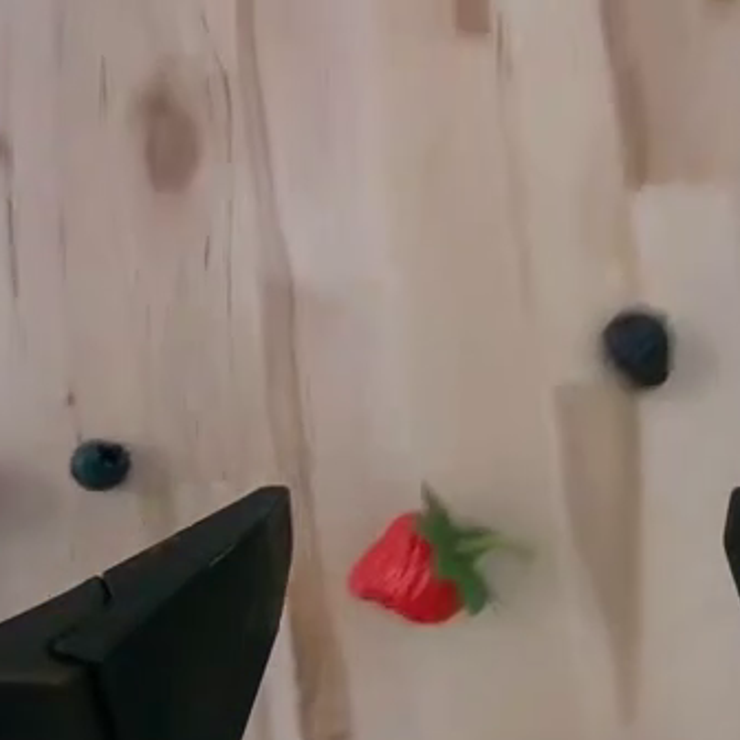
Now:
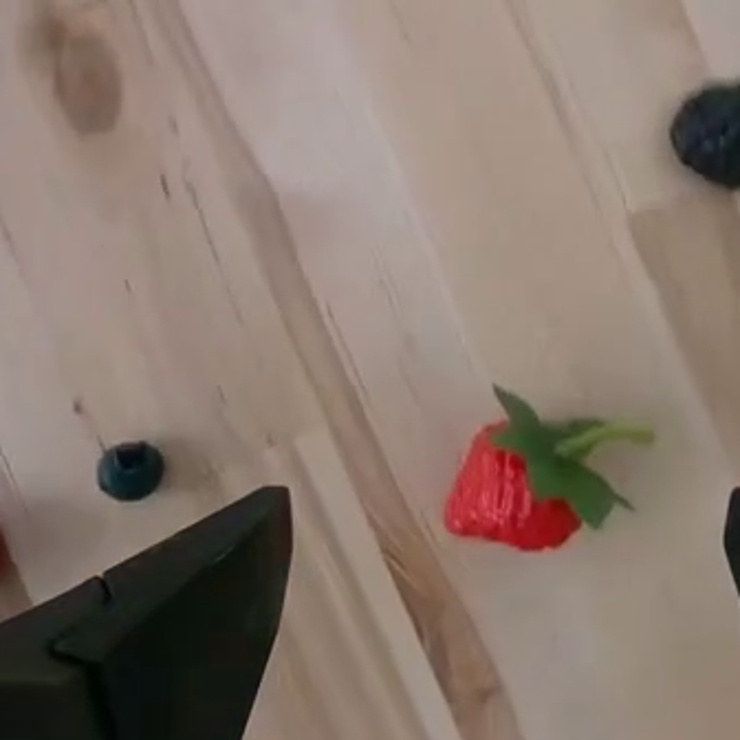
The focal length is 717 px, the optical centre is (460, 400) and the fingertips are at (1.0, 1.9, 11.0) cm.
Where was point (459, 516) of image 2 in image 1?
[363, 581]
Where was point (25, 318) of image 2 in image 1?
[51, 313]
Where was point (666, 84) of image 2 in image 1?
[608, 297]
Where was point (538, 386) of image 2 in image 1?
[453, 493]
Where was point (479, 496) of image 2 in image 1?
[385, 568]
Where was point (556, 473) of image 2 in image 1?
[452, 564]
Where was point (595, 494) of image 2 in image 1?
[477, 589]
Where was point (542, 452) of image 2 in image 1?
[446, 545]
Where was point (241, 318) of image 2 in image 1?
[232, 370]
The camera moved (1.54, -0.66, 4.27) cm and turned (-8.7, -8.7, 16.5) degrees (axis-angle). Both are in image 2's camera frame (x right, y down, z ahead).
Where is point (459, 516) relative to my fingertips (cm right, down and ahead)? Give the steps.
Match in image 1: (363, 581)
Lens distortion: small
Without the rotation = (363, 581) rotated by (8.7, 8.7, -16.5) degrees = (511, 473)
Parallax in x = 511 - 459 = 52 px
Pixels from centre = 511 - 460 = 51 px
Depth = (focal length · move right - pixels from centre · move ahead) / parallax = (717 · 1.54 - 51 · 4.27) / 52 = (1104.18 - 217.77) / 52 = 886.41 / 52 = 17.0 cm
Right of the camera = (x - centre x) · depth / focal length = (459 - 460) · 17.0 / 717 = 0.0 cm
Down from the camera = (y - centre y) · depth / focal length = (516 - 400) · 17.0 / 717 = 2.8 cm
Offset = (right, down, depth) - fingertips = (0.0, 2.8, 17.0) - (1.0, 1.9, 11.0) = (-1.0, 0.9, 6.0) cm
Is that point where the fingertips would close? no
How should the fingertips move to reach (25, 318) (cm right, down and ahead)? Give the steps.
Match in image 1: (51, 313)
Lens distortion: small
Without the rotation = (51, 313) rotated by (8.7, 8.7, -16.5) degrees = (156, 311)
Parallax in x = 156 - 25 = 131 px
Pixels from centre = 156 - 460 = -304 px
Depth = (focal length · move right - pixels from centre · move ahead) / parallax = (717 · 1.54 - (-304) · 4.27) / 131 = (1104.18 - (-1298.08)) / 131 = 2402.26 / 131 = 18.3 cm
Right of the camera = (x - centre x) · depth / focal length = (25 - 460) · 18.3 / 717 = -11.1 cm
Down from the camera = (y - centre y) · depth / focal length = (318 - 400) · 18.3 / 717 = -2.1 cm
Offset = (right, down, depth) - fingertips = (-11.1, -2.1, 18.3) - (1.0, 1.9, 11.0) = (-12.1, -4.0, 7.3) cm
Is that point where the fingertips would close? no
